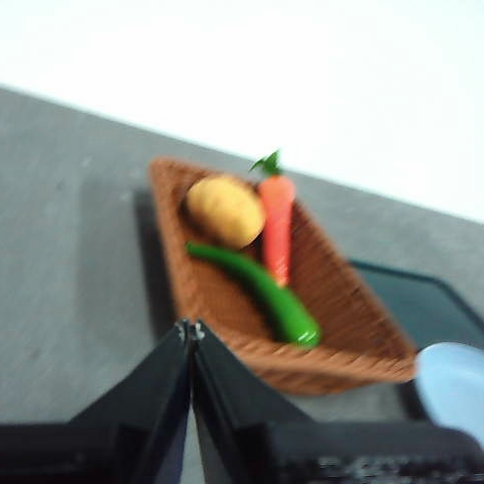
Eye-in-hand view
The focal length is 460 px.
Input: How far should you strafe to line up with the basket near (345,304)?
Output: Right: 139 mm
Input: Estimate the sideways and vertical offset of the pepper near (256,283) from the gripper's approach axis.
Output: Right: 59 mm, down: 111 mm
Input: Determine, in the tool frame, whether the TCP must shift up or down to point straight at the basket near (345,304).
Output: Down
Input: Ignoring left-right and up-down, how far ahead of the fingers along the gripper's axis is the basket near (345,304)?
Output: 267 mm
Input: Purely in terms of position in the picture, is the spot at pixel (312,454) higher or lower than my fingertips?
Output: Lower
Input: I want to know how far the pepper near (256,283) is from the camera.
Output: 419 mm
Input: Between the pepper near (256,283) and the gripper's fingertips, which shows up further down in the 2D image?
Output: The gripper's fingertips
